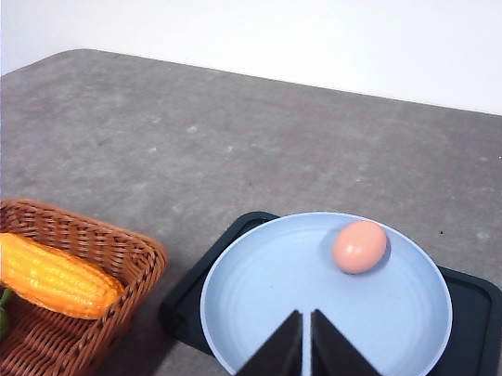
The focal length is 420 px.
Input: If this photo were rotated a quarter turn clockwise, which part would the wicker basket at <52, 350> end up in, top or bottom?
Output: top
Input: Suppose a fan blew on the wicker basket at <52, 350> from the side that faces away from the centre of the picture. Which way would it get pushed, right or left?
Output: right
